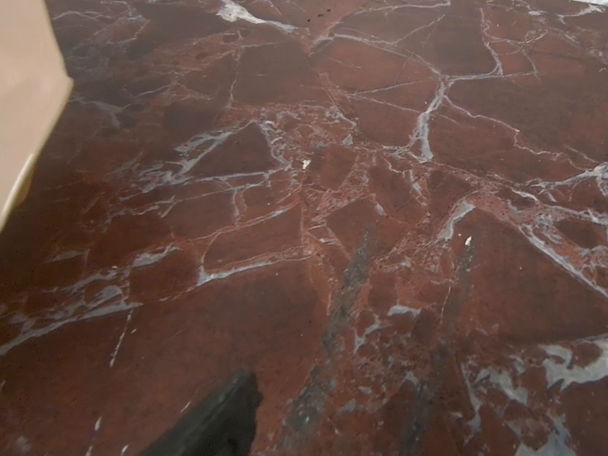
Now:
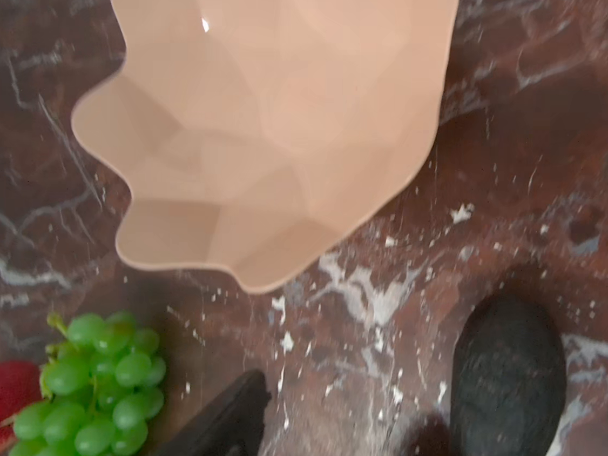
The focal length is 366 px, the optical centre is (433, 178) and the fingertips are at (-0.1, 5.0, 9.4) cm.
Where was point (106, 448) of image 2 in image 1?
out of view
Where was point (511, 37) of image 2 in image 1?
[209, 217]
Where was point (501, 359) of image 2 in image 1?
out of view
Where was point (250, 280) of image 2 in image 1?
out of view
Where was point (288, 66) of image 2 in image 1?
out of view
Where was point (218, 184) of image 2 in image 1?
out of view
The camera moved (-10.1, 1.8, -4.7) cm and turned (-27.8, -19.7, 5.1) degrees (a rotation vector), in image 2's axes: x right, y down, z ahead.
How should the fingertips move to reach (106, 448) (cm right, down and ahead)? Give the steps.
Match in image 1: out of view, so can't triangulate
Depth ≈ 22.9 cm
Right of the camera ≈ -20.5 cm
Down from the camera ≈ 15.8 cm
Offset = (right, down, depth) - fingertips = (-20.5, 15.8, 22.9) - (-0.1, 5.0, 9.4) = (-20.4, 10.8, 13.5) cm
Between the fingers? no
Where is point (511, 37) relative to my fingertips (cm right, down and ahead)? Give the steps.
Match in image 1: (209, 217)
Lens distortion: small
Corrected for the turn = (209, 217) rotated by (27.8, 19.7, -5.1) degrees = (347, 51)
Shift in x = 347 - 511 = -164 px
Pixels from centre = 347 - 433 = -86 px
Depth = (focal length * move right - pixels from centre * move ahead) / shift = (366 * (-10.1) - (-86) * (-4.7)) / (-164) = (-3696.6 - 404.2) / (-164) = -4100.8 / (-164) = 25.0 cm
Right of the camera ≈ 5.3 cm
Down from the camera ≈ -9.1 cm
Offset = (right, down, depth) - fingertips = (5.3, -9.1, 25.0) - (-0.1, 5.0, 9.4) = (5.4, -14.1, 15.6) cm
Between the fingers? no
